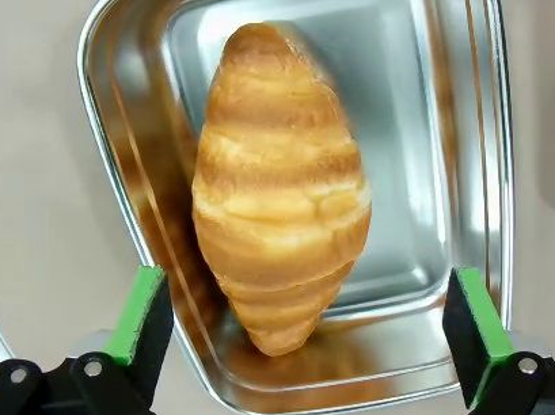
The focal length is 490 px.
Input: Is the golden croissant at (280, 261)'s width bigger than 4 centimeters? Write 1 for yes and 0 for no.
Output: 1
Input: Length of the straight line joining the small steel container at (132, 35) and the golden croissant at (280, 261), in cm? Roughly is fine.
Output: About 10 centimeters
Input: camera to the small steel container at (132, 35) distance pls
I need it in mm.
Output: About 165 millimeters
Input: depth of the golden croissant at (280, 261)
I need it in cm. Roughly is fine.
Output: About 17 centimeters
